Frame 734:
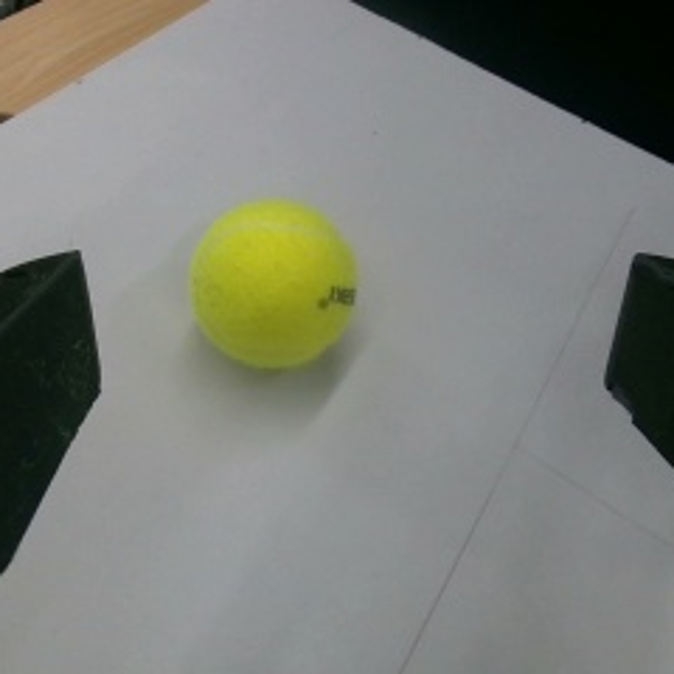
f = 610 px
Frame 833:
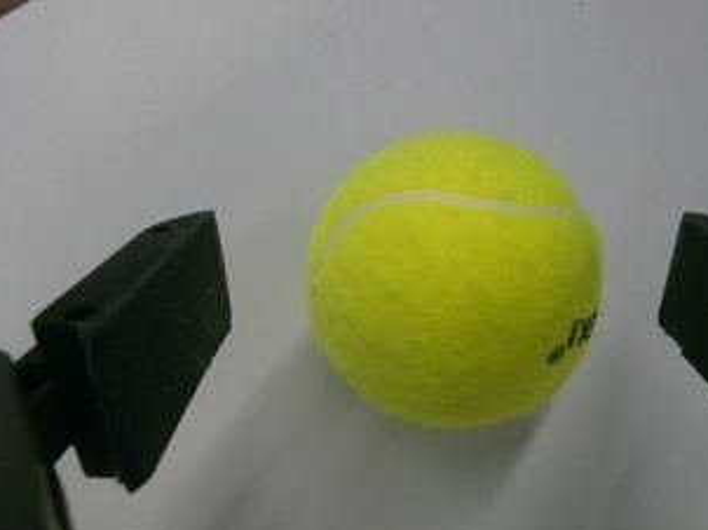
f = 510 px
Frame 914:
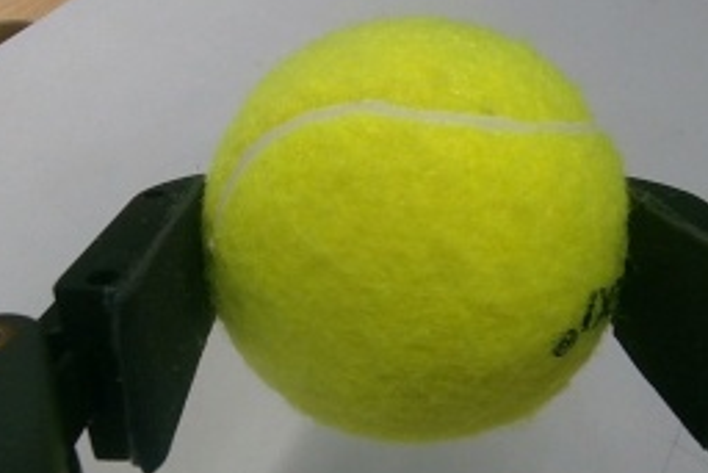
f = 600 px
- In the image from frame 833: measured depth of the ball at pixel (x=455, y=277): 3.4 inches
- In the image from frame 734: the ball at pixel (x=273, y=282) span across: 2.4 inches
